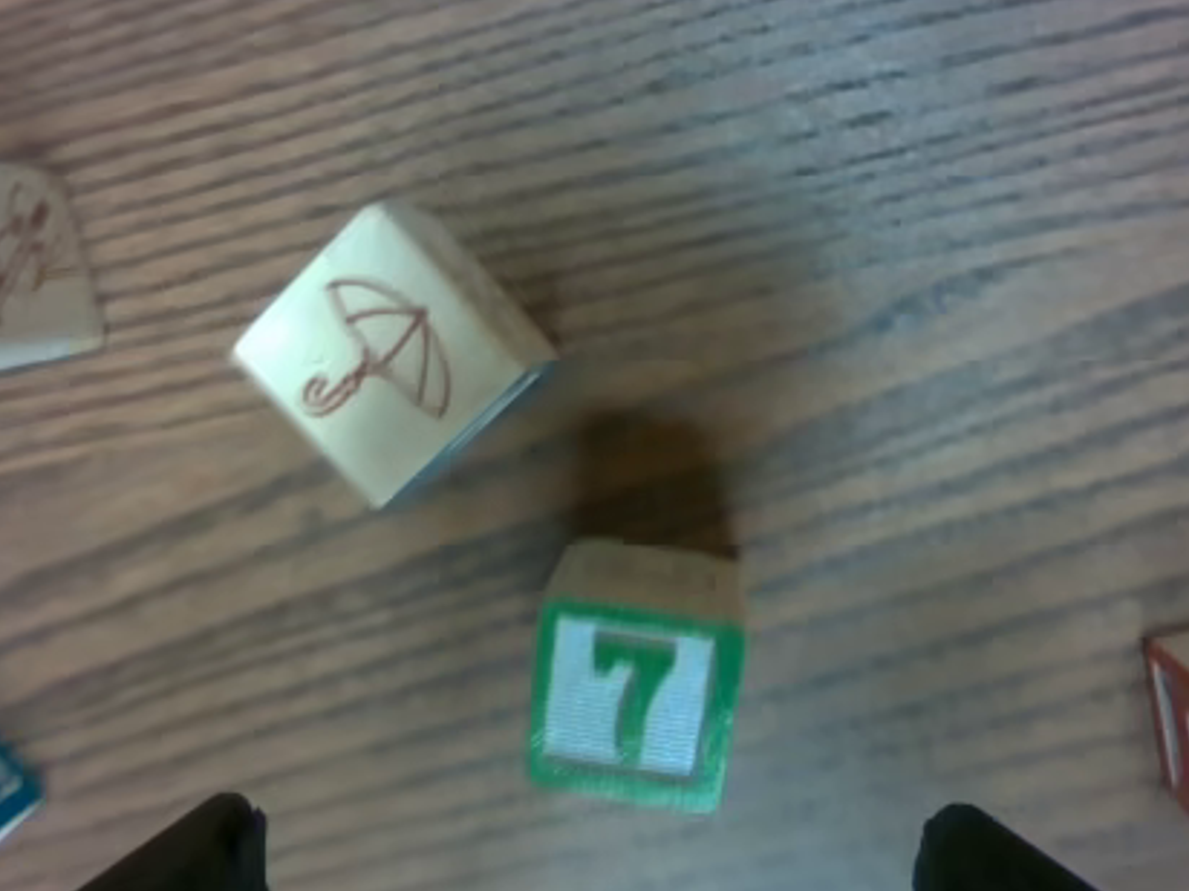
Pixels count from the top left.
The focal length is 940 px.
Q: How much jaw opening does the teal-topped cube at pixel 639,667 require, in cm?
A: The teal-topped cube at pixel 639,667 measures 2.8 cm across.
